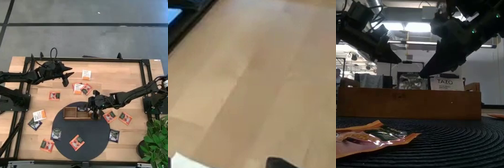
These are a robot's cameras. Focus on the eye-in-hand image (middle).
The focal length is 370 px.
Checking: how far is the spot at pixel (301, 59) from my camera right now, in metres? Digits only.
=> 0.470
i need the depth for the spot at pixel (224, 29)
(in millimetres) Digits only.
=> 520
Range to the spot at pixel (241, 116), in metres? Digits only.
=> 0.379
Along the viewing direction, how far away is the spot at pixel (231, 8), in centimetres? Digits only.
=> 57.4
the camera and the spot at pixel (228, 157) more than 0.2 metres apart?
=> yep
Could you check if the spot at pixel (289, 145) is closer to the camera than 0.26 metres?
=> nope
